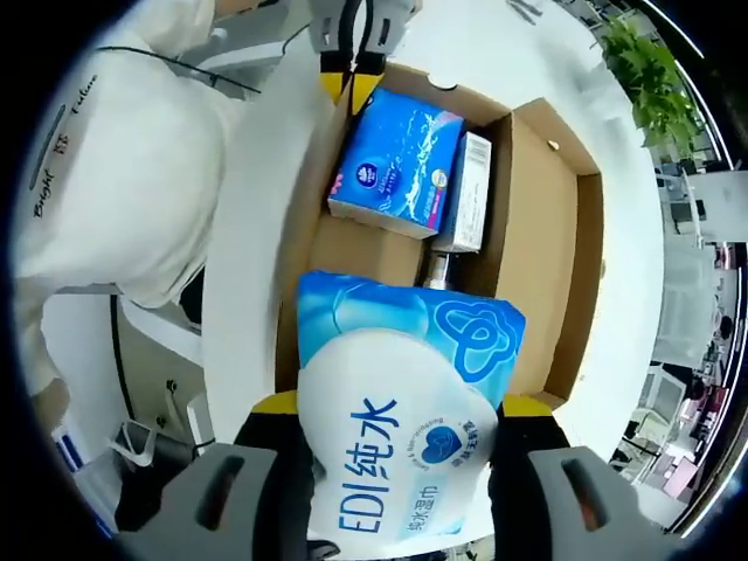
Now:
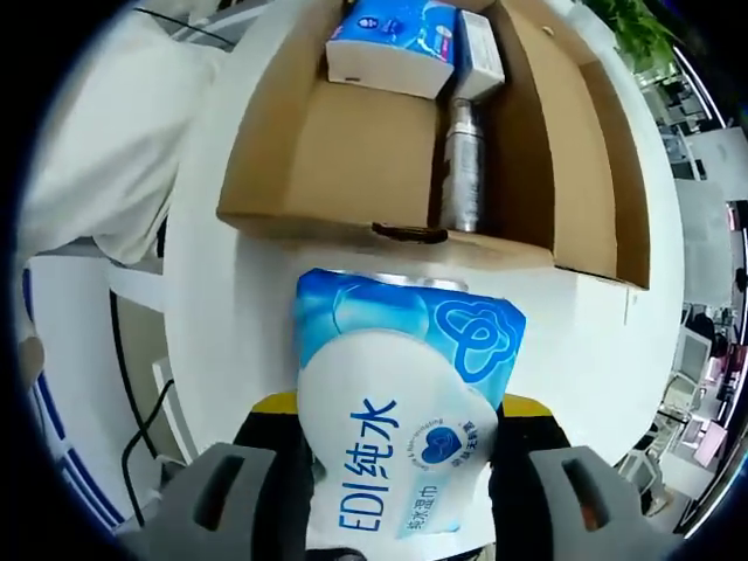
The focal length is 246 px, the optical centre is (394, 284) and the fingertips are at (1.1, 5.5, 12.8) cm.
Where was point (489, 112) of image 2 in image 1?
[462, 266]
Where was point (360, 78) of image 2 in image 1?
[357, 219]
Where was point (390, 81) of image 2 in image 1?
[384, 225]
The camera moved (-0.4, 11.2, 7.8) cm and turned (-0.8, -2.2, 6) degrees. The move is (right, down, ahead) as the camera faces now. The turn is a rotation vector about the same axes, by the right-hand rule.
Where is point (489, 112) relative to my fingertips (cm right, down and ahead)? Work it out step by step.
Match in image 1: (462, 266)
Lens distortion: too large to triangulate
Depth by eye ~ 15.3 cm
Right of the camera ~ 7.7 cm
Down from the camera ~ -14.0 cm
Offset = (right, down, depth) - fingertips = (7.7, -14.0, 15.3) - (1.1, 5.5, 12.8) = (6.6, -19.5, 2.5) cm
If I closed now, would that point be between the fingertips? no
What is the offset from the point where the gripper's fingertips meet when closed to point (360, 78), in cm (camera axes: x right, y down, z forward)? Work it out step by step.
Match in image 1: (357, 219)
Lens distortion: too large to triangulate
Depth by eye ~ 15.3 cm
Right of the camera ~ -2.9 cm
Down from the camera ~ -17.5 cm
Offset = (right, down, depth) - fingertips = (-2.9, -17.5, 15.3) - (1.1, 5.5, 12.8) = (-4.0, -23.0, 2.5) cm
If I closed now, would that point be between the fingertips? no
